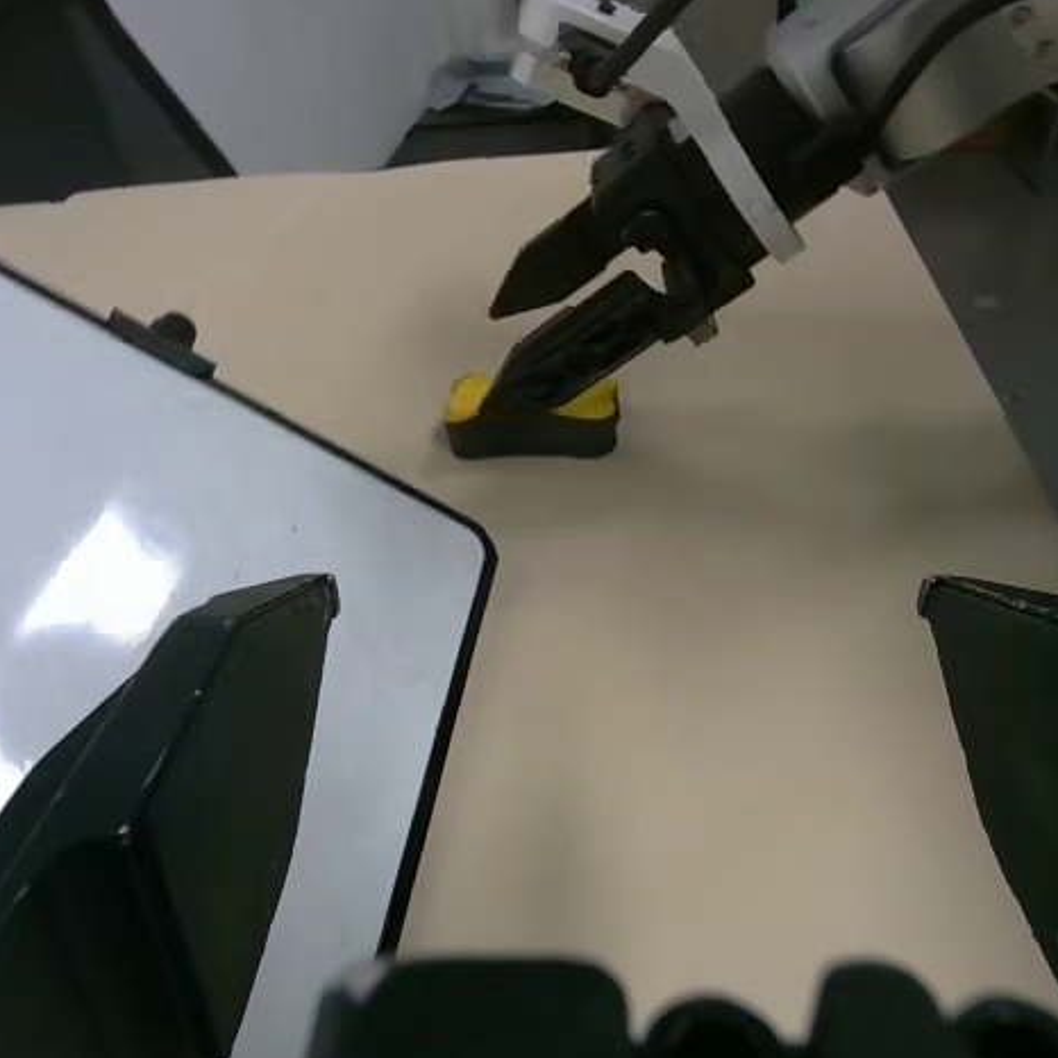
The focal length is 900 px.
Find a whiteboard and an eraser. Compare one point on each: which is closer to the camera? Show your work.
Whiteboard: at (51, 491), depth ~ 22.5 cm
Eraser: at (582, 427), depth ~ 33.7 cm
Comparison: 22.5 < 33.7
Closer: whiteboard
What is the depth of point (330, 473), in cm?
28.0
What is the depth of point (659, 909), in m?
0.214
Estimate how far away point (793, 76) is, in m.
0.255
